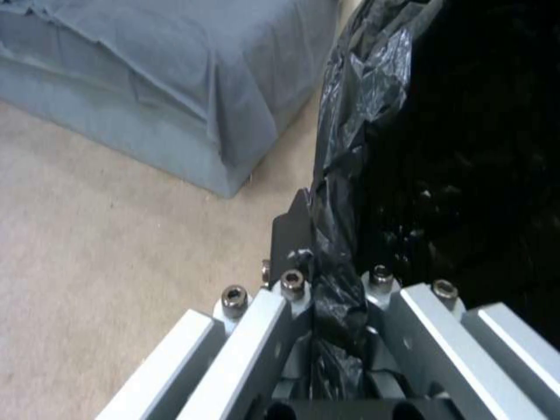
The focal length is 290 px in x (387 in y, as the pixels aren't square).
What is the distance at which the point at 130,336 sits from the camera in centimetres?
52.4

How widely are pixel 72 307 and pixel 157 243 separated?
181 millimetres

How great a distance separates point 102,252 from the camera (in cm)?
64.4

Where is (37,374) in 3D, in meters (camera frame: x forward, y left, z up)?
(0.490, 0.414, -0.201)

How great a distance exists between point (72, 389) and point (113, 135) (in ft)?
1.809

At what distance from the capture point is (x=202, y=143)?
0.653 meters

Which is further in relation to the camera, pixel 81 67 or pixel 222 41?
pixel 81 67

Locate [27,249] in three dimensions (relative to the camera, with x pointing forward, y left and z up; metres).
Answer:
(0.658, 0.581, -0.057)

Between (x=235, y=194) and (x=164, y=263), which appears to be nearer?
(x=164, y=263)

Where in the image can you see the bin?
(466, 164)

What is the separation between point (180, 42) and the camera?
0.553m

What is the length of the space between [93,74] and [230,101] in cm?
38.0

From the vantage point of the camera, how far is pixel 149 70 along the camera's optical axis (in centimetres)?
58.5

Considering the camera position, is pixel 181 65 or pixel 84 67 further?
pixel 84 67

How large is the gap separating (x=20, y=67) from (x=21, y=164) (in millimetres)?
241

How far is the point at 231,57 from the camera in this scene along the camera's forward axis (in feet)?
1.755

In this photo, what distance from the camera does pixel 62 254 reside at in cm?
64.7

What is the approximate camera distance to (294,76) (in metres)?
0.740
